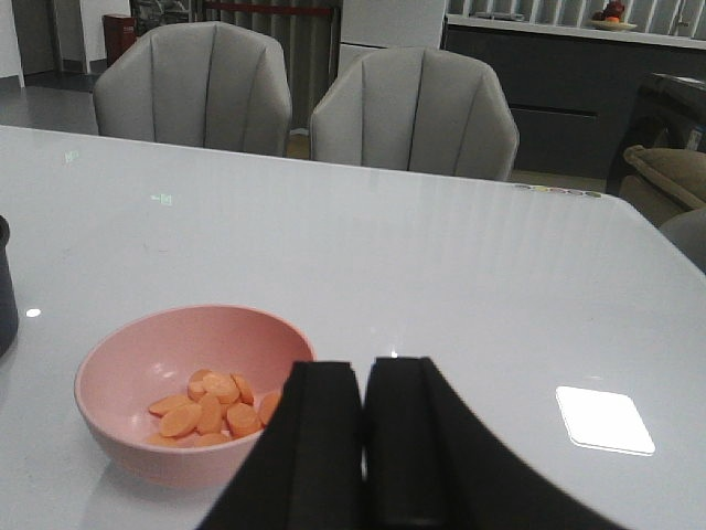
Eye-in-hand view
<question>Which is the more faraway one, pixel (395, 303) or pixel (429, 256)?</question>
<answer>Pixel (429, 256) lies farther out.</answer>
<question>Tell me the distance between pixel (528, 286) and pixel (395, 303).</question>
<answer>157mm</answer>
<question>Which object, pixel (435, 480) or pixel (594, 300), has more distance to the camera?</question>
<answer>Pixel (594, 300) lies farther out.</answer>
<question>Pixel (528, 286) closer than 330mm to the lens?</question>
<answer>no</answer>
<question>Which of pixel (648, 167) or pixel (313, 134) is the shorter distance from the camera?</question>
<answer>Pixel (313, 134) is in front.</answer>
